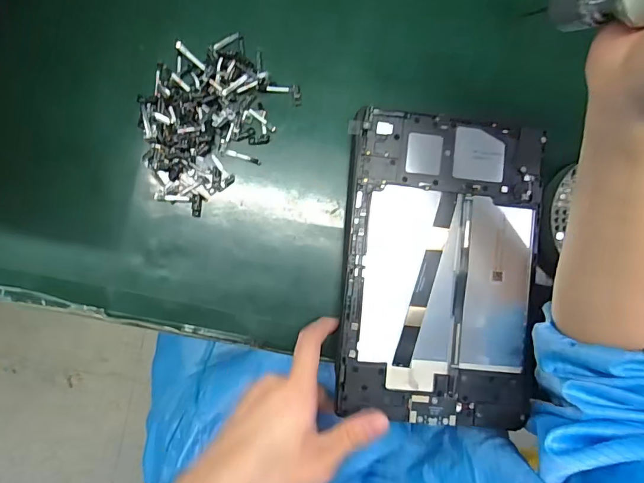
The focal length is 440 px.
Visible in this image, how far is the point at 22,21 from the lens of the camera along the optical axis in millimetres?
341

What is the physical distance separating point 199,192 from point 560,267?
0.274 meters

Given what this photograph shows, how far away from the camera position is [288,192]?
363 millimetres

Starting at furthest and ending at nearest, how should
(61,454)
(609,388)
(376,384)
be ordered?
1. (61,454)
2. (376,384)
3. (609,388)

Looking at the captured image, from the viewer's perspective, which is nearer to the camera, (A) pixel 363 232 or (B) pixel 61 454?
(A) pixel 363 232

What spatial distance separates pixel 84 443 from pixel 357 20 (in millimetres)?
1107

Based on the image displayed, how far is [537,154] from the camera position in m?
0.352

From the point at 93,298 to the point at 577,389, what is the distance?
0.362 meters

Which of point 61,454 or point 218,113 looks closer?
point 218,113

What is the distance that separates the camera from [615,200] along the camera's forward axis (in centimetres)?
22.7

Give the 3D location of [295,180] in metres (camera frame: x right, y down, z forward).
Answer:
(-0.022, -0.051, 0.364)

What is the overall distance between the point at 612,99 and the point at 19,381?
125.6cm

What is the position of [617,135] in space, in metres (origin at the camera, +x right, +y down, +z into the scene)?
(0.142, -0.051, 0.209)

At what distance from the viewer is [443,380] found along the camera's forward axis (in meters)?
0.340

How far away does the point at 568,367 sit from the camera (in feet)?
0.974

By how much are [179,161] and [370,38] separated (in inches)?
7.41

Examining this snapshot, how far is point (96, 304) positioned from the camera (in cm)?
35.0

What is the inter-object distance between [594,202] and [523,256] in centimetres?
11.4

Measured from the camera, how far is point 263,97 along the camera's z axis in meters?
0.359

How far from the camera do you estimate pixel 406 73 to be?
1.196 ft

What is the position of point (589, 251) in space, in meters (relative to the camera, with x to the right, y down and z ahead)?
(0.159, 0.006, 0.259)

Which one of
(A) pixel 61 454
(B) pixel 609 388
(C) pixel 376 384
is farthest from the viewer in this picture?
(A) pixel 61 454

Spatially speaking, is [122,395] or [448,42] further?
[122,395]
